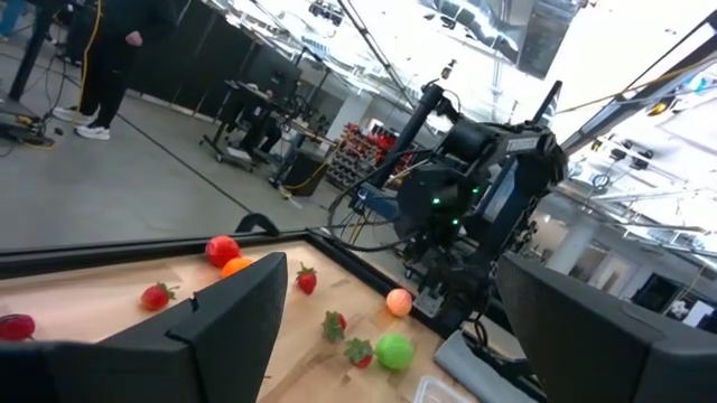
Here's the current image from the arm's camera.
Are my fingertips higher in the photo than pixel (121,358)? yes
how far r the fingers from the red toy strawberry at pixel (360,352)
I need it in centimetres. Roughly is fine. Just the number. 42
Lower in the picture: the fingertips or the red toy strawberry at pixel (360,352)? the red toy strawberry at pixel (360,352)
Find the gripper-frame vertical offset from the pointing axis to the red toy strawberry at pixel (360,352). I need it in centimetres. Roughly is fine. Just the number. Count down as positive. 30
